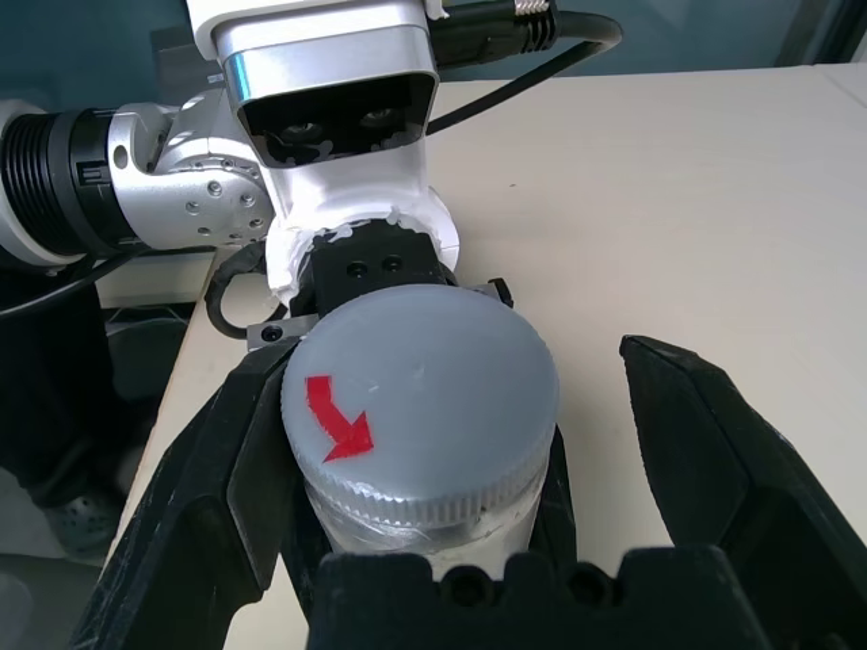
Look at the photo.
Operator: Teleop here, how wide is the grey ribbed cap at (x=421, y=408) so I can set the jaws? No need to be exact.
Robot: ~5 centimeters
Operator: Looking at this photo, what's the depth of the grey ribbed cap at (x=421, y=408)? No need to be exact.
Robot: ~9 centimeters
